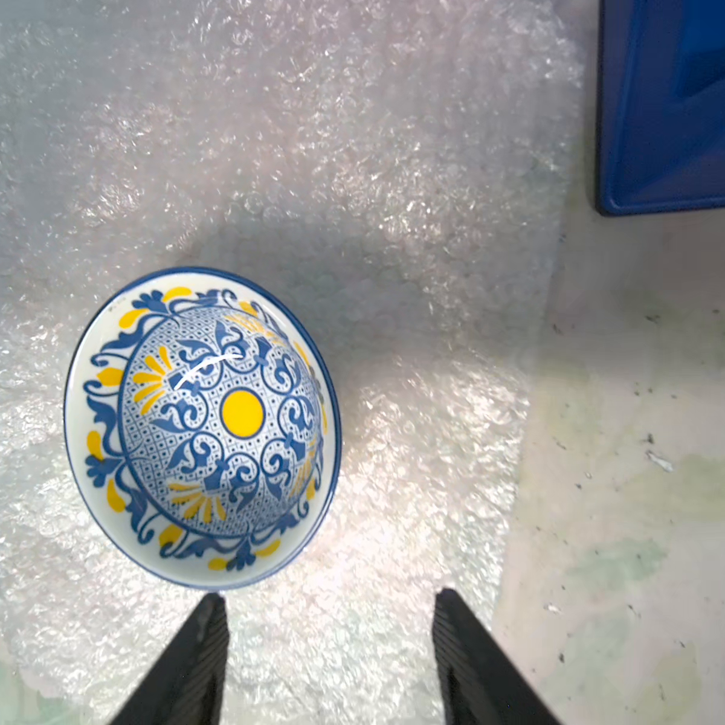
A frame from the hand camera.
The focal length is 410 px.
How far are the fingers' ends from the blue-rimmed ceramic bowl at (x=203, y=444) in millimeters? Around 117 mm to the blue-rimmed ceramic bowl at (x=203, y=444).
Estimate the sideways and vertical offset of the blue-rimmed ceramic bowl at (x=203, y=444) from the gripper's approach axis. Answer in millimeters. The sideways and vertical offset from the gripper's axis to the blue-rimmed ceramic bowl at (x=203, y=444) is 56 mm to the left and 30 mm down.
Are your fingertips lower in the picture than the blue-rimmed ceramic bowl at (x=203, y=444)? Yes.
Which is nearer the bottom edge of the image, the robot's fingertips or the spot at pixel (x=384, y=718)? The spot at pixel (x=384, y=718) is nearer the bottom of the image than the robot's fingertips.
